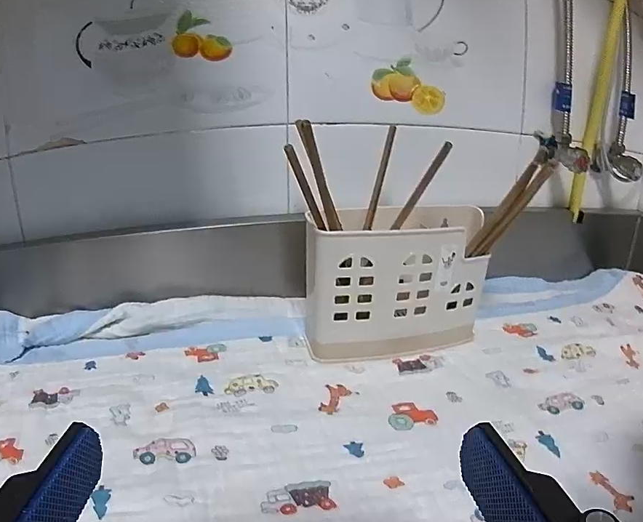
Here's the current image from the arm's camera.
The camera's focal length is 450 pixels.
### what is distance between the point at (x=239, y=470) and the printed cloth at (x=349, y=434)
0.098 m

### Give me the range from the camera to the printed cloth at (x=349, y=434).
0.359 m

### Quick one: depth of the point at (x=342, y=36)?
0.475 m

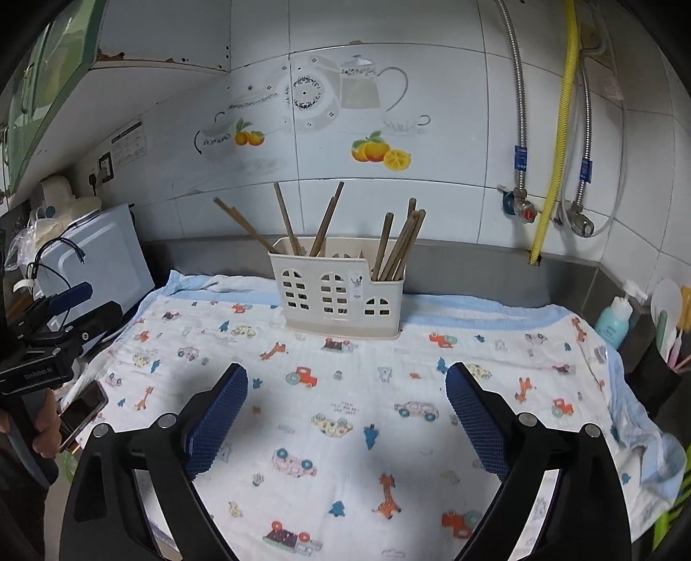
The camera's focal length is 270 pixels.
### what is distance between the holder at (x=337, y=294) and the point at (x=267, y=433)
0.215 m

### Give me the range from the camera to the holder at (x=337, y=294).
0.382 m

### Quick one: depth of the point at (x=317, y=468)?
0.248 m

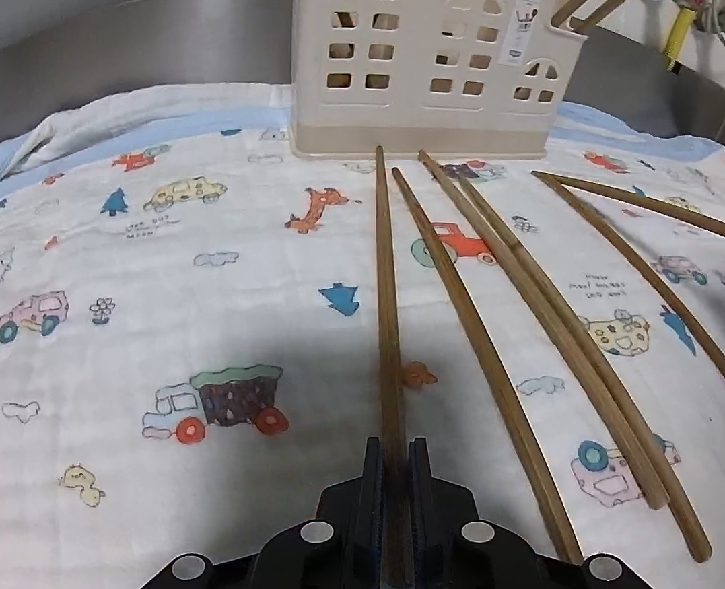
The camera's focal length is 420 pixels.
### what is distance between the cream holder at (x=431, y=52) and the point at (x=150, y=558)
0.272 m

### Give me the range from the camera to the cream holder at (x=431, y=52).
0.214 m

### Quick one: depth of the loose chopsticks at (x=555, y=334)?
0.164 m

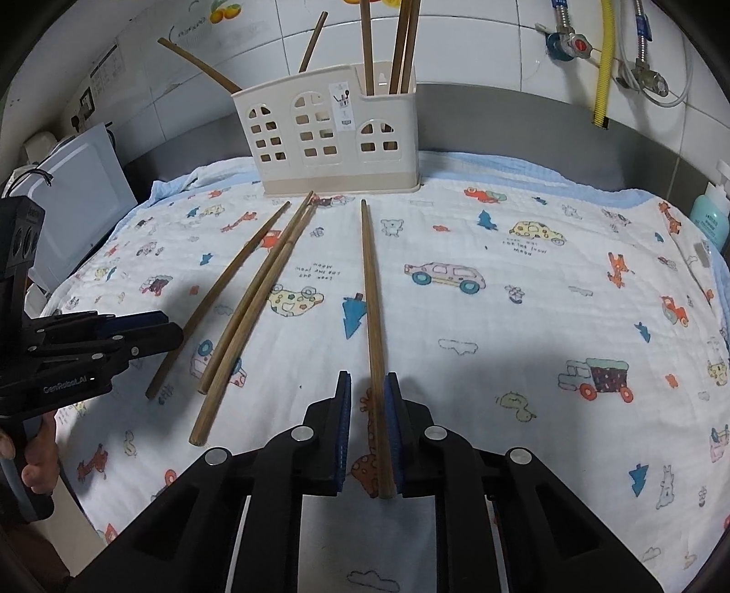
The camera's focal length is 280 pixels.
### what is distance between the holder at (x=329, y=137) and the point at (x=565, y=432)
0.304 m

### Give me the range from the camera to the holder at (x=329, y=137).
0.242 m

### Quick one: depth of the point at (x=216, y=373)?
0.151 m

